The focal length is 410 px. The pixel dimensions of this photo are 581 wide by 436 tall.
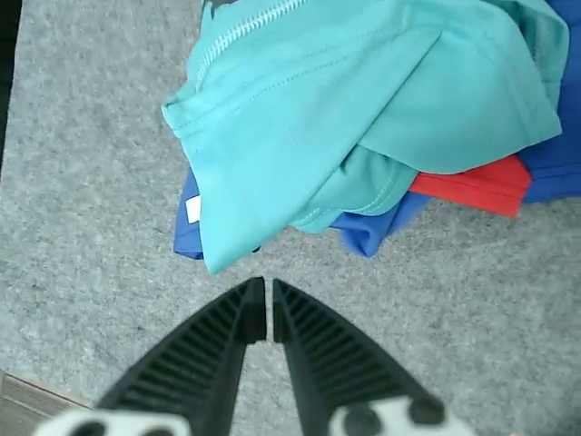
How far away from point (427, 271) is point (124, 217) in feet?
0.75

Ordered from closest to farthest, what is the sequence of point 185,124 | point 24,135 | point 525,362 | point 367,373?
point 367,373 < point 185,124 < point 525,362 < point 24,135

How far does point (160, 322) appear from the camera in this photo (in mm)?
320

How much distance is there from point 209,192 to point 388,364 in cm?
15.0

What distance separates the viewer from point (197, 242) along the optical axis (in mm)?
265

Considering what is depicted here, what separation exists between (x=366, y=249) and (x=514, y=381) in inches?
4.86

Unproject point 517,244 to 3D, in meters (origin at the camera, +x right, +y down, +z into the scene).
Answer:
(0.137, 0.015, 0.247)

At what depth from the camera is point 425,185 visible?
22.8 centimetres

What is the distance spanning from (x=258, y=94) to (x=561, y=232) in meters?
0.19

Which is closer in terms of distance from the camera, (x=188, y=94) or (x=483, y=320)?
(x=188, y=94)

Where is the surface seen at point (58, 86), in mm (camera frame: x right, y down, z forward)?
(-188, -108, 335)

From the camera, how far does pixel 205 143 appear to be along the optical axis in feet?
0.72

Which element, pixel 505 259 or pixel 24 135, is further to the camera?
pixel 24 135

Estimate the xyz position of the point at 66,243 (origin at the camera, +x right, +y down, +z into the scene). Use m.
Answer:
(-0.184, 0.021, 0.342)

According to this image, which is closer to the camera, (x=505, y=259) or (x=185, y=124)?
(x=185, y=124)

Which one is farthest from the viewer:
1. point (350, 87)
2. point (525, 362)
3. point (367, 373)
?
point (525, 362)

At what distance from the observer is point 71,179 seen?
0.34 m

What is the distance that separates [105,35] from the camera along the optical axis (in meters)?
0.32

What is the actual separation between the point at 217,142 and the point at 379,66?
3.48 inches

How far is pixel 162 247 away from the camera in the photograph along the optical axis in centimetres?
31.6

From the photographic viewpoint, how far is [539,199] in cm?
23.8

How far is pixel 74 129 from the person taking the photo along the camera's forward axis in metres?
0.33

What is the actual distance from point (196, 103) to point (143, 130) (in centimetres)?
11.9
